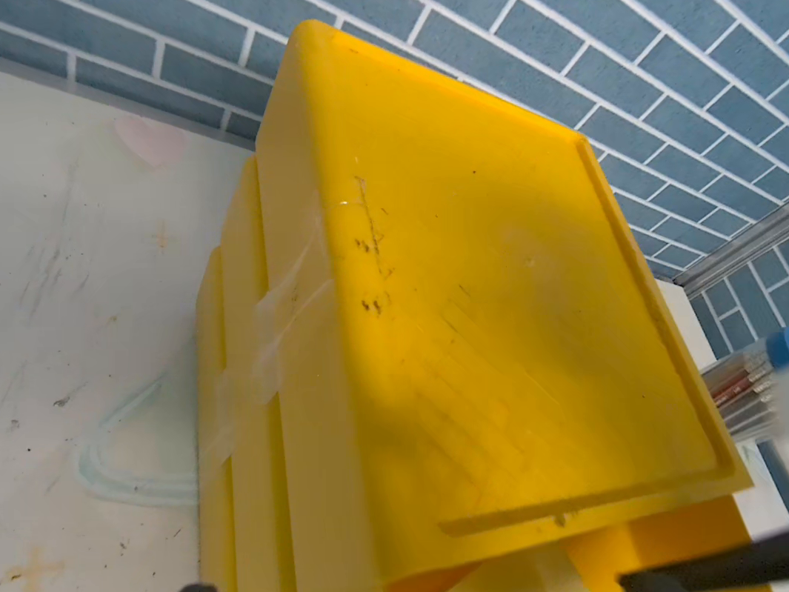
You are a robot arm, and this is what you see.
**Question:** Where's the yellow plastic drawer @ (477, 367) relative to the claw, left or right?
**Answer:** right

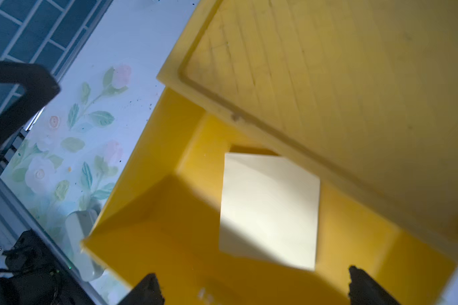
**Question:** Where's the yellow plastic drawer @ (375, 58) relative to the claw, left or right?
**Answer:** right

